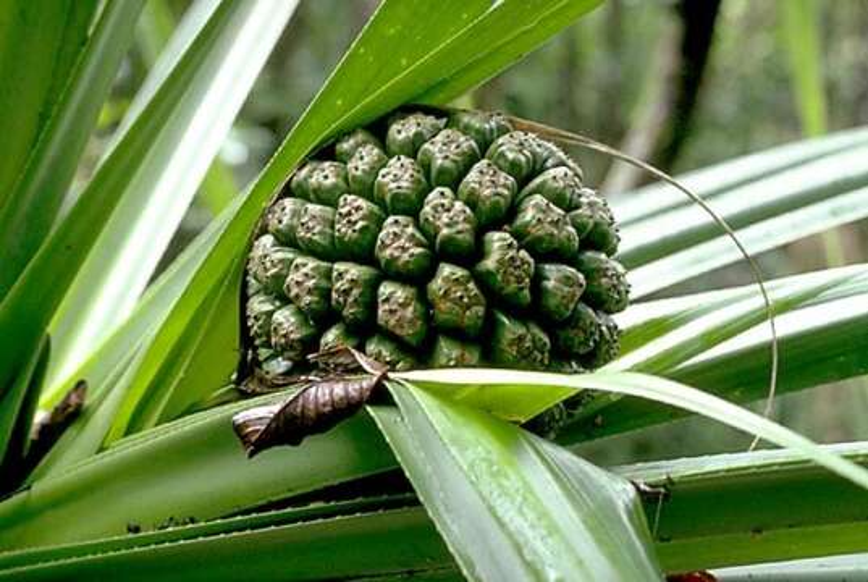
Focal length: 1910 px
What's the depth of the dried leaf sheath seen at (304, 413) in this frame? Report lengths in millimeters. Approximately 851 millimeters
